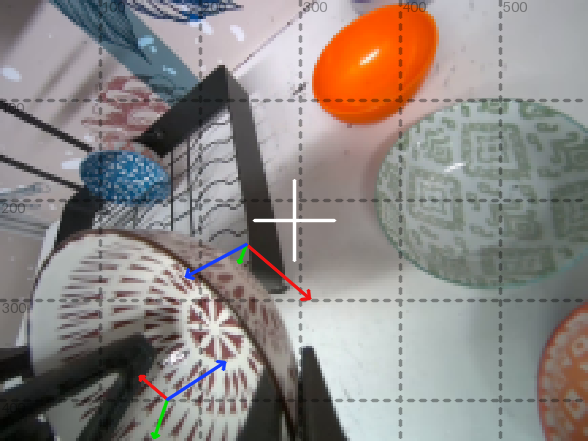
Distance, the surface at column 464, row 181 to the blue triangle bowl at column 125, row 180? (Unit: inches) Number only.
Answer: 18.1
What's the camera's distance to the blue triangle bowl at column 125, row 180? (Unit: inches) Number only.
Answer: 15.7
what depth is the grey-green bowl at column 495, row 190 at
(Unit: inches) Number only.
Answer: 7.5
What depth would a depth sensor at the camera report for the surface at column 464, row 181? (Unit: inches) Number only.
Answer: 7.9
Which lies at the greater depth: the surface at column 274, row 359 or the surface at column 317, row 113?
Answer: surface at column 317, row 113
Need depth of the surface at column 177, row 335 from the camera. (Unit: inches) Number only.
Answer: 5.1
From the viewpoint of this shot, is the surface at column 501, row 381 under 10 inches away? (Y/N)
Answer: Y
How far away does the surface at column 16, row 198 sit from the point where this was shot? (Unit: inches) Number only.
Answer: 24.4
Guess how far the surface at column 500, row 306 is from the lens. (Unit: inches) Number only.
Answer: 7.0
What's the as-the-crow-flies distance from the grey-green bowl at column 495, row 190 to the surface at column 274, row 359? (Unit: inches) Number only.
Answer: 8.2
